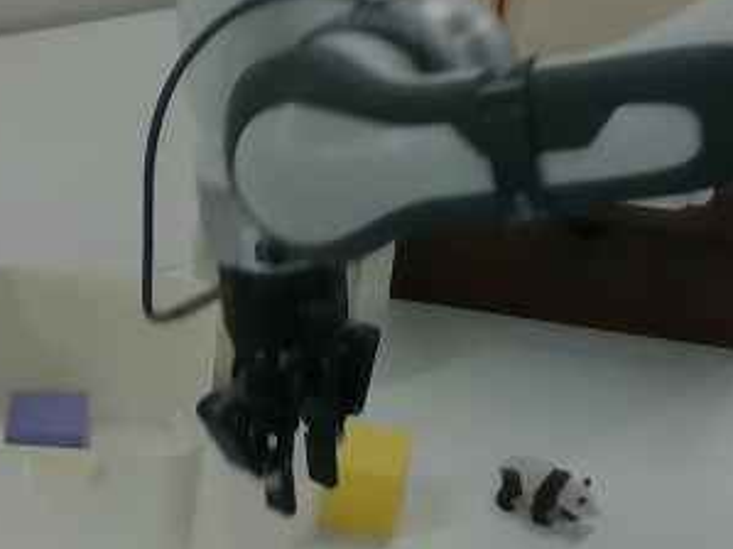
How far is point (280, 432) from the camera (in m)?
0.894
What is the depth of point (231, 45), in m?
0.757
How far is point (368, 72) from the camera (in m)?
0.667
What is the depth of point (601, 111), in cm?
61.2
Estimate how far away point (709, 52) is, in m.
0.596
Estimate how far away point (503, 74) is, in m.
0.634
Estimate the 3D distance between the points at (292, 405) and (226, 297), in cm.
7.9
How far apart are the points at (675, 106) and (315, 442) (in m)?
0.406
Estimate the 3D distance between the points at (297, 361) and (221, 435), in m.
0.063
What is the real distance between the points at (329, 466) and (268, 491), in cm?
4.7
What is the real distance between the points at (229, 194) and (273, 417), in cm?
16.1
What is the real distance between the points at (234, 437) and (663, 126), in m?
0.350
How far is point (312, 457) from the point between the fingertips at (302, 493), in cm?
2.4
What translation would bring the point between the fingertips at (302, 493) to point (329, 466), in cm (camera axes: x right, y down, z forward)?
1.7, -1.7, -0.3
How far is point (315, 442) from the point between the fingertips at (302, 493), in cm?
3.4
